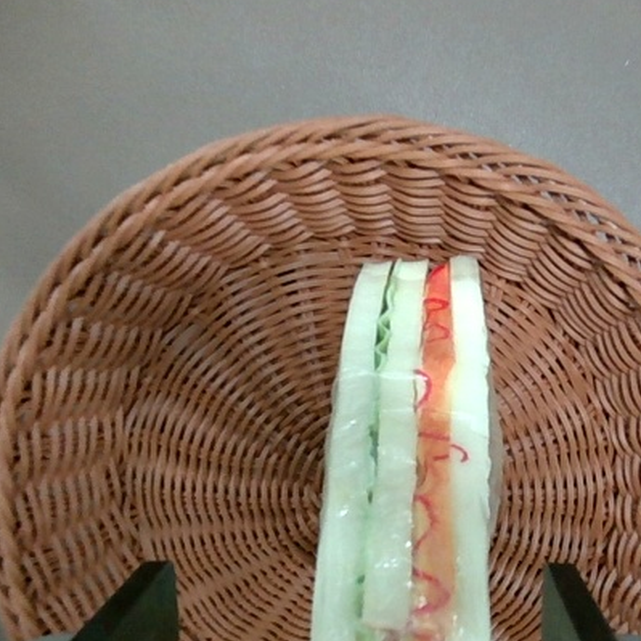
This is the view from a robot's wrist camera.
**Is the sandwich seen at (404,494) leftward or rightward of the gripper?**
For the sandwich seen at (404,494), it's right.

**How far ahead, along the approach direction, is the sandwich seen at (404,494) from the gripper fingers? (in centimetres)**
About 1.9 centimetres along the axis.

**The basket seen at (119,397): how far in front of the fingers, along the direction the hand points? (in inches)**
Around 4.4 inches to go.

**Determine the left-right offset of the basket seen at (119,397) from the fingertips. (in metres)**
My estimate is 0.113 metres left.

